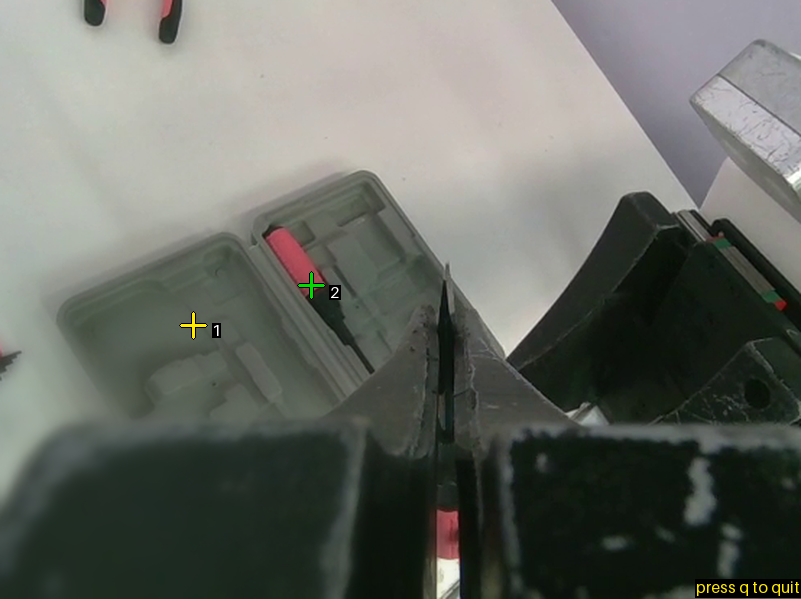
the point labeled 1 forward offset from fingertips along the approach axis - 0.12 meters
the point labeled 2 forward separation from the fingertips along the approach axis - 0.16 meters
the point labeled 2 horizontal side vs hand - left
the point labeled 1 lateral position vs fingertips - left by 0.17 meters
